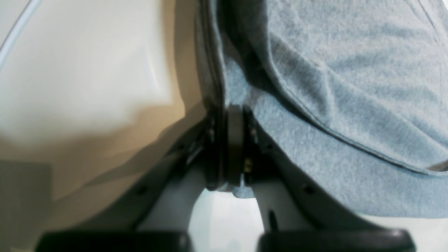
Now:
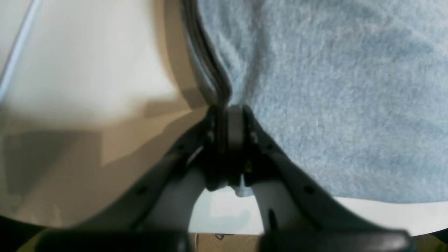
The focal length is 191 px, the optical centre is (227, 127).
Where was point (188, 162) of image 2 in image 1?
on the gripper
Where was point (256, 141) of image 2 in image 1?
on the gripper
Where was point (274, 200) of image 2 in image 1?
on the gripper
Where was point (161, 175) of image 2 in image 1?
on the gripper
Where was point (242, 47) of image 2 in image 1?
hidden
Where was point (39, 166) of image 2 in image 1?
out of view
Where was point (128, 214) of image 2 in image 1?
on the gripper
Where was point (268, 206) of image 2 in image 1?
on the gripper
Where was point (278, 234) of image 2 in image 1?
on the gripper
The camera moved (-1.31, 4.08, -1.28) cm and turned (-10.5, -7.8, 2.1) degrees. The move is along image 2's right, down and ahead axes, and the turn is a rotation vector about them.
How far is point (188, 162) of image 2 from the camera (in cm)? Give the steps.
Match in image 1: it moves with the camera, so can't triangulate
Depth ~ 7.6 cm
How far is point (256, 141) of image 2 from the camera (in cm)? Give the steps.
Match in image 1: it moves with the camera, so can't triangulate
Depth ~ 8.6 cm
